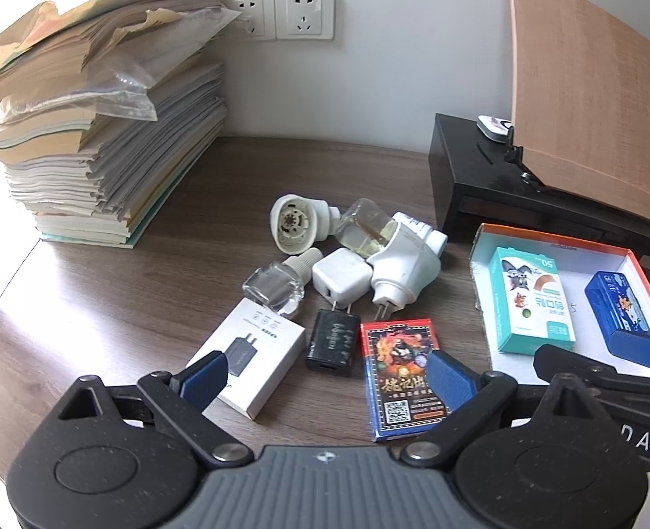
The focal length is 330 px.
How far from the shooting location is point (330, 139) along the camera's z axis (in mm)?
508

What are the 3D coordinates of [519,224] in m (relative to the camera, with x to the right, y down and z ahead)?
(0.214, -0.046, 0.314)

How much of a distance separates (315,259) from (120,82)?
0.741ft

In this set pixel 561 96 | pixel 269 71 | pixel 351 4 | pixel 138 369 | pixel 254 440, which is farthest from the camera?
pixel 269 71

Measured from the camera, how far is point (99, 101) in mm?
196

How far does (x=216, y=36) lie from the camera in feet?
1.29

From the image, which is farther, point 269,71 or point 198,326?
point 269,71

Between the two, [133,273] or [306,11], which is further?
[306,11]

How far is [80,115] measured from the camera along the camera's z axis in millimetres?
211

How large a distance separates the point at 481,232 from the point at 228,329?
9.63 inches

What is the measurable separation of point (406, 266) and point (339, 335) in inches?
3.02

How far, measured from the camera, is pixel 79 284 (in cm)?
29.8

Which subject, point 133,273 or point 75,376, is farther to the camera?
point 133,273

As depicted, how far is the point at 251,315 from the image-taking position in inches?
9.65

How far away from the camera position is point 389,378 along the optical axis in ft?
0.72

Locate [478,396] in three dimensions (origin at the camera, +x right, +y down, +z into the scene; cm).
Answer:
(4.4, 3.7, 8.0)

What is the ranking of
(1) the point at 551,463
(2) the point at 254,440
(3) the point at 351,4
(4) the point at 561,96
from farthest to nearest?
(3) the point at 351,4 > (4) the point at 561,96 > (2) the point at 254,440 > (1) the point at 551,463

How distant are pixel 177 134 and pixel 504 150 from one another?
0.42 meters

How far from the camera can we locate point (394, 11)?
13.52 inches

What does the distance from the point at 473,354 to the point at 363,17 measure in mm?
440

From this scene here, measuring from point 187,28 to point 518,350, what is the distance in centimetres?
47.3

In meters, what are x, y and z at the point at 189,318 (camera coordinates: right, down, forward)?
(-0.122, 0.048, 0.274)

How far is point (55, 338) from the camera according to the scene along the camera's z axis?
0.816ft
